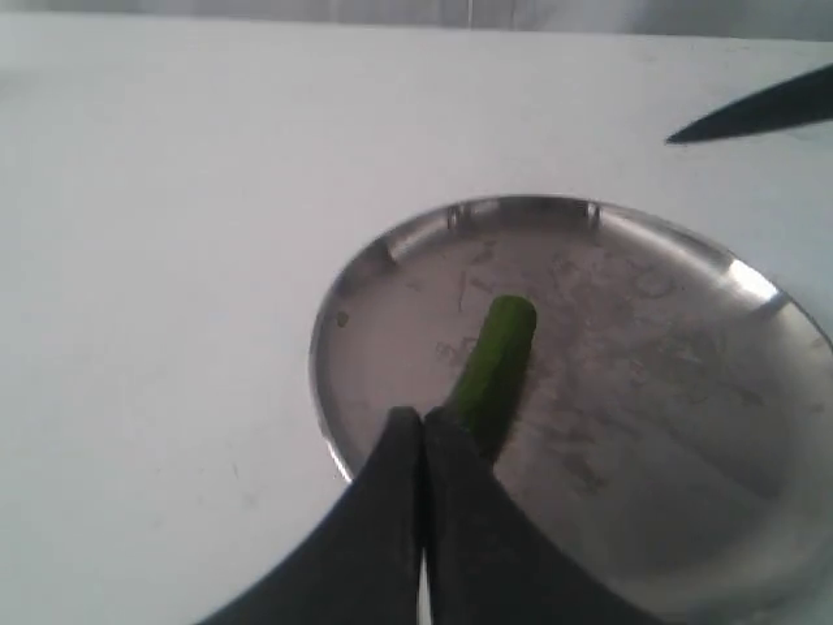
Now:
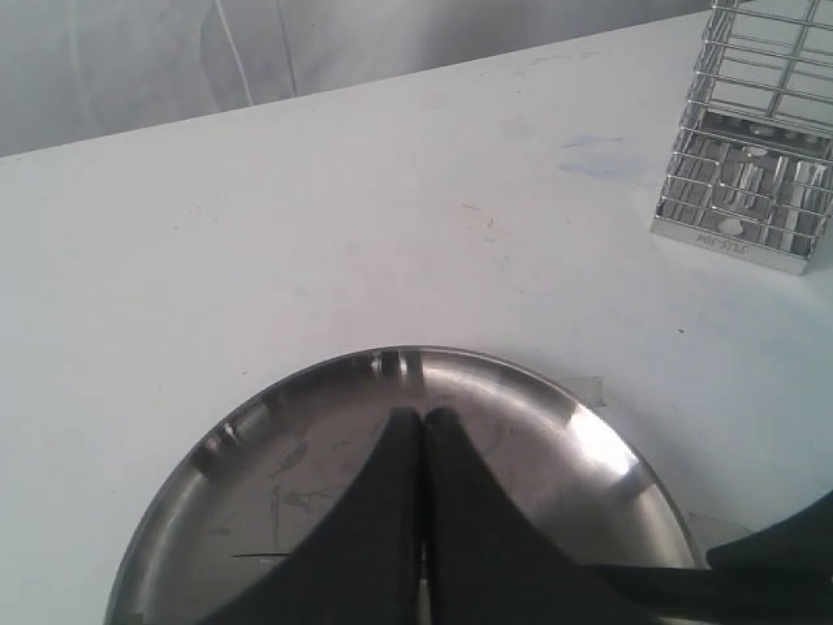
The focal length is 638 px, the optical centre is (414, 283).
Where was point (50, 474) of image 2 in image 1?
[278, 225]
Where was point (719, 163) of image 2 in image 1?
out of view
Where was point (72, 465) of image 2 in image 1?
[296, 224]
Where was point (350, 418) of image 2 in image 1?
[535, 244]
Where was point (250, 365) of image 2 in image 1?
[449, 196]
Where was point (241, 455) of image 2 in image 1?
[433, 245]
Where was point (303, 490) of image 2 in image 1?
[487, 279]
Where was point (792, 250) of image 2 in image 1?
out of view
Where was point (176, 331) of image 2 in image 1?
[388, 164]
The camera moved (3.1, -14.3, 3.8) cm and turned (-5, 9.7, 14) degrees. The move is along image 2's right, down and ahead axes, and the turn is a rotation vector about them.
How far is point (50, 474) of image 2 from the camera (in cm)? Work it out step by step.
In image 1: (278, 225)
Lens distortion: small
Corrected for the turn = (278, 225) rotated by (5, -9.7, -14) degrees = (141, 215)
Parallax in y = 215 - 474 = -259 px
Pixels from centre = 215 - 283 = -68 px
Depth = (focal length · move down - pixels from centre · move ahead) / parallax = (638 · (-14.3) - (-68) · 3.8) / (-259) = (-9123.4 - (-258.4)) / (-259) = -8865 / (-259) = 34.2 cm
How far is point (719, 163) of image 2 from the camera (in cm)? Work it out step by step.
In image 1: out of view, so can't triangulate
Depth by eye ≈ 48.7 cm
